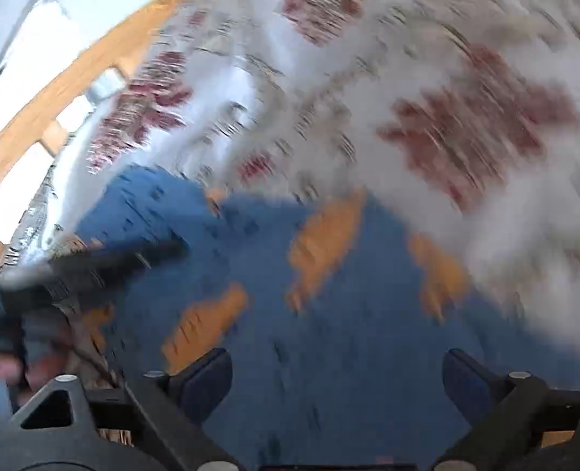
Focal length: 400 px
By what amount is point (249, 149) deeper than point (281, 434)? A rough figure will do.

About 21 cm

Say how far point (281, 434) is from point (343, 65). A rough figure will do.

About 39 cm

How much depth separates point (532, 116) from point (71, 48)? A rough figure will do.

About 94 cm

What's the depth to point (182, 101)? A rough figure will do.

About 44 cm

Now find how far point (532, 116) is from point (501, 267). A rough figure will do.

About 14 cm

